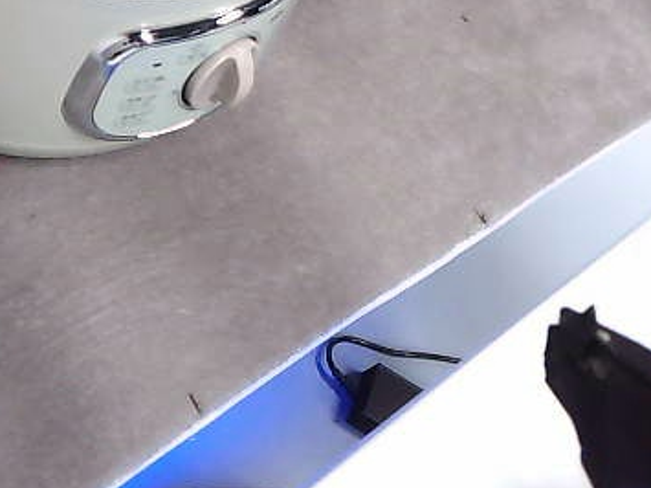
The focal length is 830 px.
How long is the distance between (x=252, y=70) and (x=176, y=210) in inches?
3.60

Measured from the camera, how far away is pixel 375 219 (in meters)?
0.474

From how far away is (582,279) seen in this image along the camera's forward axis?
52.3cm

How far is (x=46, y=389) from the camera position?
34.7cm

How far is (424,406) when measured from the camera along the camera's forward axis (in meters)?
0.431

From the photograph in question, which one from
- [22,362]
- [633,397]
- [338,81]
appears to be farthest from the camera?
[338,81]

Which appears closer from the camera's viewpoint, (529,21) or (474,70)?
(474,70)

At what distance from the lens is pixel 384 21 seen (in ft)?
1.796

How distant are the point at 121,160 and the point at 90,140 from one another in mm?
53

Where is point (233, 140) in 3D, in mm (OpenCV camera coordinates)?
(-50, -56, 447)

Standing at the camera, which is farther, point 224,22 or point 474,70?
point 474,70

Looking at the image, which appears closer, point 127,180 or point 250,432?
point 250,432

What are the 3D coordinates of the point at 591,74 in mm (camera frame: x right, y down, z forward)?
(200, -129, 636)

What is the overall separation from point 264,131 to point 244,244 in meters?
0.074

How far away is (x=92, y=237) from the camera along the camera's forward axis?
384 millimetres

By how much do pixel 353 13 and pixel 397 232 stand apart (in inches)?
6.16

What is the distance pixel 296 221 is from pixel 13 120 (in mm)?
168

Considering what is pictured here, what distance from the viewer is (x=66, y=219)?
0.381 meters

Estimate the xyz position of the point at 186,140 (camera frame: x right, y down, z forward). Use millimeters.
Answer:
(-73, -54, 432)

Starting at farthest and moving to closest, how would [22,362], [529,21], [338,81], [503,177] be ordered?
[529,21]
[503,177]
[338,81]
[22,362]

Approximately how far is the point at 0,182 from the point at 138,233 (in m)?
0.067

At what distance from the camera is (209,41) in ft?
1.034

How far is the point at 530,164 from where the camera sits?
55.9 cm
